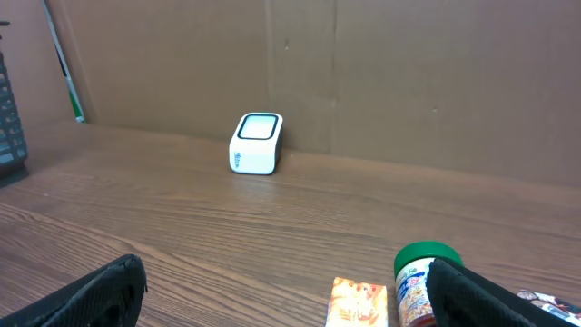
> Of the surface at (x=417, y=55) and the surface at (x=36, y=272), which has the smaller depth?
surface at (x=36, y=272)
> Which is closer to the camera if you compare the surface at (x=135, y=303) and the surface at (x=441, y=122)?
surface at (x=135, y=303)
> please estimate depth for the surface at (x=238, y=14)
Answer in cm. Number only.
61.1
> Camera distance of the surface at (x=480, y=131) in cm? Number only.
52.0
> How far away from the viewer does the surface at (x=260, y=150) sit in cm? Number only.
54.6
> How far do you reckon the surface at (x=441, y=122) is from the surface at (x=260, y=150) in cm? Number only.
33.7
